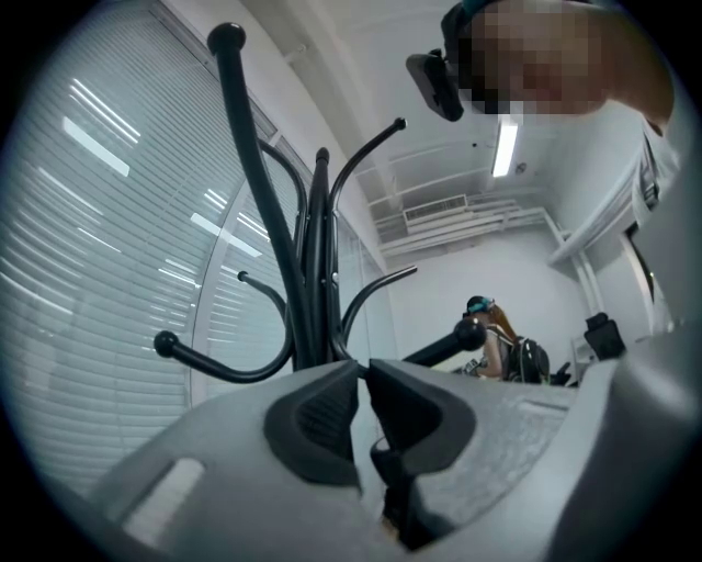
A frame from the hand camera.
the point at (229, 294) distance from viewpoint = 1.3 feet
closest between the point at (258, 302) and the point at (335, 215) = The point at (335, 215)
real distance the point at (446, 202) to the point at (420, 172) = 1.9 feet
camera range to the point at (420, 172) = 6.8 feet
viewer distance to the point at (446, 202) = 6.8 feet
